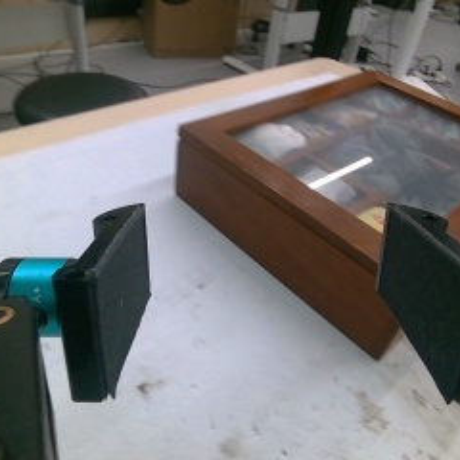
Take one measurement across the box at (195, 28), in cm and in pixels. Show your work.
True span ≈ 55.1 cm
Edge pixels: (144, 28), (236, 28)
Span in pixels = 236 - 144 = 92 px
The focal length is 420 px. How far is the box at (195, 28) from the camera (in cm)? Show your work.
Distance from the camera = focal length * true span / span in pixels = 420 * 55.1 / 92 = 251.5 cm
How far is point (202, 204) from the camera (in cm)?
31.0
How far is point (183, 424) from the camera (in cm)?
19.8
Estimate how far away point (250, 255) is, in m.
0.290
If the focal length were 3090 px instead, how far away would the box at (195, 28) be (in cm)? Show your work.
Distance from the camera = focal length * true span / span in pixels = 3090 * 55.1 / 92 = 1850.6 cm
